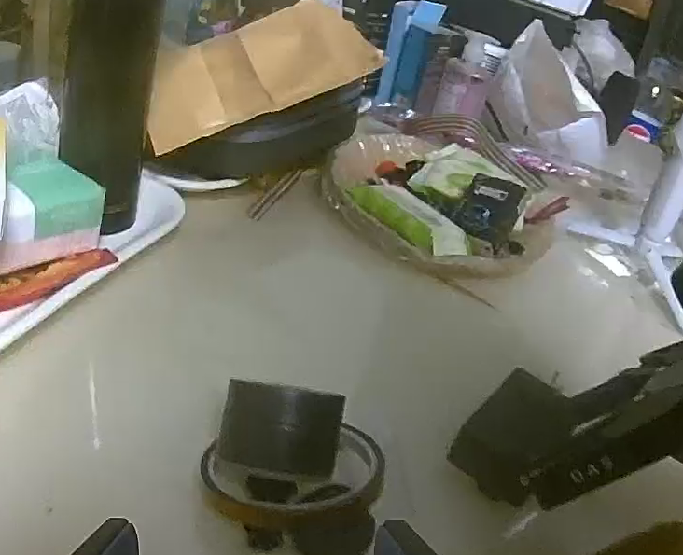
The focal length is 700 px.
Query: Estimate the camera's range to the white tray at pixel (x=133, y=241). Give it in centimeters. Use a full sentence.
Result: The distance between the lens and the white tray at pixel (x=133, y=241) is 46.8 cm.
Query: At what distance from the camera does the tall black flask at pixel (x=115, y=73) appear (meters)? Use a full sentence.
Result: From where the picture was taken, the tall black flask at pixel (x=115, y=73) is about 0.443 m away.
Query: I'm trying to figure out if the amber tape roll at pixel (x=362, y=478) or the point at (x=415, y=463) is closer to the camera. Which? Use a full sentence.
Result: Looking at the amber tape roll at pixel (x=362, y=478) and the point at (x=415, y=463), the camera sits closer to the amber tape roll at pixel (x=362, y=478).
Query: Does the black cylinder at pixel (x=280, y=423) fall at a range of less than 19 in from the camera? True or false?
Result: True
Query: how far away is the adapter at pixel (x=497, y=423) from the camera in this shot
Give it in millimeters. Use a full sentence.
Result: The camera sees the adapter at pixel (x=497, y=423) at a depth of 385 mm.
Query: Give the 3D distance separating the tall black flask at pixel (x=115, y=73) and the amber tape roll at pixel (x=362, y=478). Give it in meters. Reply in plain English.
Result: Straight-line distance, the tall black flask at pixel (x=115, y=73) to the amber tape roll at pixel (x=362, y=478): 0.311 m.
